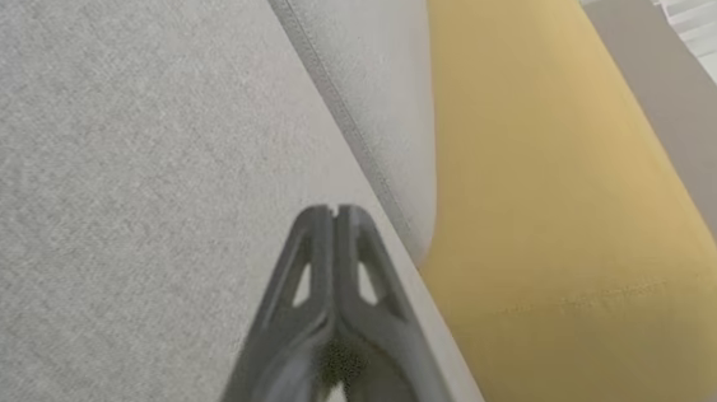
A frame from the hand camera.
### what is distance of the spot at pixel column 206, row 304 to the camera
0.239 m

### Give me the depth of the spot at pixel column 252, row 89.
0.330 m

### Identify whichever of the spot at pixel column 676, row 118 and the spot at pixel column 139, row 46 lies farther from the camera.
The spot at pixel column 676, row 118

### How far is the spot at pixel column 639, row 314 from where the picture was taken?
0.763 m

